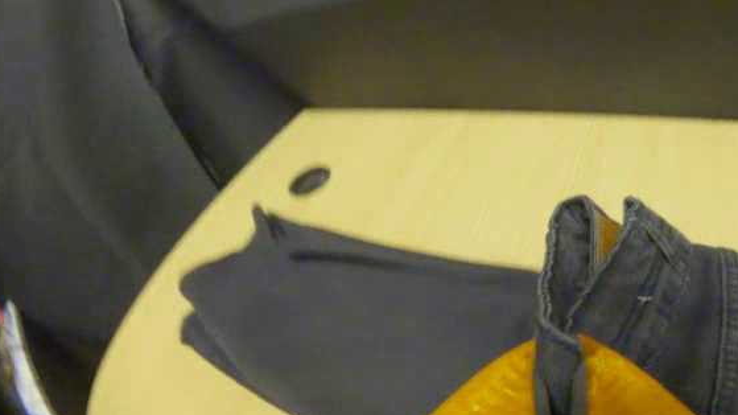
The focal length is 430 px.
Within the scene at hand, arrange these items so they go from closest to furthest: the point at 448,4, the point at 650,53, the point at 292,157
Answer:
the point at 650,53, the point at 448,4, the point at 292,157

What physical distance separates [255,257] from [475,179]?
9.68 inches

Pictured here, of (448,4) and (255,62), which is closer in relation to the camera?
(448,4)

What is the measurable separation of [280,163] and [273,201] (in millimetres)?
87

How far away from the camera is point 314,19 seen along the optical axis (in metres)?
0.433

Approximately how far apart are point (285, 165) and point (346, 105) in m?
0.121

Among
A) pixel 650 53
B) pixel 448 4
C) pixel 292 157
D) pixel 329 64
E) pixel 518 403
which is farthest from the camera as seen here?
pixel 292 157

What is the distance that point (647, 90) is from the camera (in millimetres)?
318

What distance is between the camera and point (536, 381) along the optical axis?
108 millimetres

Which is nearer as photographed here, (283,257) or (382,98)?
(283,257)

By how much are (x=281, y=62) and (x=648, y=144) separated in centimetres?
45.8

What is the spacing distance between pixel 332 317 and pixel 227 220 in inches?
10.36

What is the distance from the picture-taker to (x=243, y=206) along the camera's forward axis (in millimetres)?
541

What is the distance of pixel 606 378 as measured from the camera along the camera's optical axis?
99 mm

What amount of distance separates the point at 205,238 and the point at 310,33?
0.308 m

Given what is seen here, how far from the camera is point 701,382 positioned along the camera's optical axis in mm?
152

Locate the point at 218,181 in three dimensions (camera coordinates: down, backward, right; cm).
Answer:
(-4.8, -82.6, -31.3)

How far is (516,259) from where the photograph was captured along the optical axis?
30.8cm

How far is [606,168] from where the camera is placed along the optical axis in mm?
331

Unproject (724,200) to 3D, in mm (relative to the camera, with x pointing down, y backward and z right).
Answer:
(0, -248, 275)

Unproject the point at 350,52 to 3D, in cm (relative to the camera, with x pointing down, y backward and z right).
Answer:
(-19.4, -46.0, -3.3)

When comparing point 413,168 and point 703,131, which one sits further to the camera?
point 413,168

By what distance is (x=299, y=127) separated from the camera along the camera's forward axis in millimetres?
639
